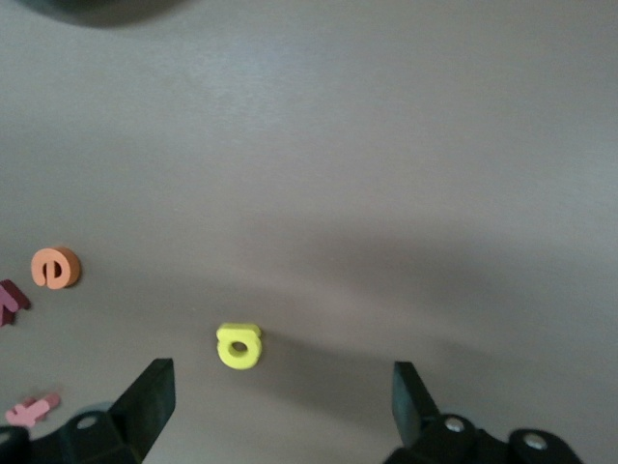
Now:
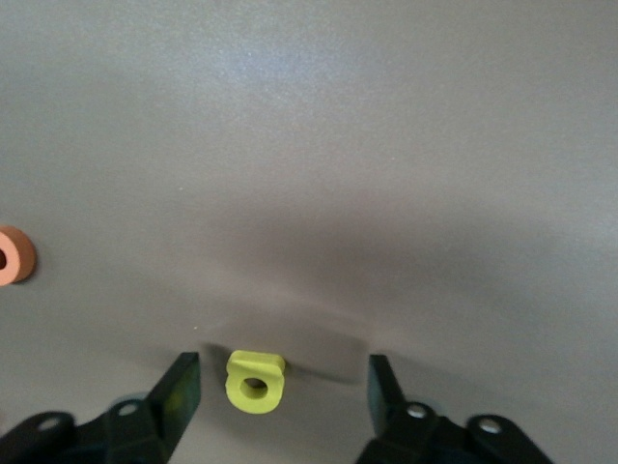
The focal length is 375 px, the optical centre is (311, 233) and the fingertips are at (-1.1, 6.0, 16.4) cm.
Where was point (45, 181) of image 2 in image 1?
[85, 213]
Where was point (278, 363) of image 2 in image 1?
[255, 330]
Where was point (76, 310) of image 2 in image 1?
[109, 303]
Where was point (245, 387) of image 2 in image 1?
[232, 349]
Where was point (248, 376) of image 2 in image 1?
[234, 340]
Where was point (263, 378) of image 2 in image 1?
[244, 342]
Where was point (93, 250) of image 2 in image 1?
[120, 259]
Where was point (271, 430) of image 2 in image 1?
[255, 381]
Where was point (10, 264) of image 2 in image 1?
[63, 272]
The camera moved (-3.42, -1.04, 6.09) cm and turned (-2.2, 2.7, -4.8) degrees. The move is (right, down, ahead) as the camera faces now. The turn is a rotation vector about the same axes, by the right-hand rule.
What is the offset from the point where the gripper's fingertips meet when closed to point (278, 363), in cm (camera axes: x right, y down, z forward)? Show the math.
In image 1: (255, 330)
Lens distortion: small
Without the rotation = (255, 330) rotated by (2.2, -2.7, 4.8) degrees = (230, 310)
Parallax in y = 310 - 363 = -53 px
Pixels from centre = 310 - 233 = 77 px
Depth = (focal length * move down - pixels from centre * move ahead) / parallax = (375 * (-1.04) - 77 * 6.09) / (-53) = (-390 - 468.93) / (-53) = -858.93 / (-53) = 16.2 cm
Right of the camera = (x - centre x) * depth / focal length = (278 - 311) * 16.2 / 375 = -1.4 cm
Down from the camera = (y - centre y) * depth / focal length = (363 - 233) * 16.2 / 375 = 5.6 cm
From the fingertips = (right, down, depth) - fingertips = (-1.4, 5.6, 16.2) - (-1.1, 6.0, 16.4) = (-0.3, -0.4, -0.2) cm
Is that point where the fingertips would close? yes
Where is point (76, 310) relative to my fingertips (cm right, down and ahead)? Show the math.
In image 1: (109, 303)
Lens distortion: small
Without the rotation = (109, 303) rotated by (2.2, -2.7, 4.8) degrees = (82, 272)
Parallax in y = 272 - 310 = -38 px
Pixels from centre = 272 - 233 = 39 px
Depth = (focal length * move down - pixels from centre * move ahead) / parallax = (375 * (-1.04) - 39 * 6.09) / (-38) = (-390 - 237.51) / (-38) = -627.51 / (-38) = 16.5 cm
Right of the camera ≈ -10.5 cm
Down from the camera ≈ 3.4 cm
From the fingertips = (right, down, depth) - fingertips = (-10.5, 3.4, 16.5) - (-1.1, 6.0, 16.4) = (-9.4, -2.6, 0.1) cm
Is that point where the fingertips would close? no
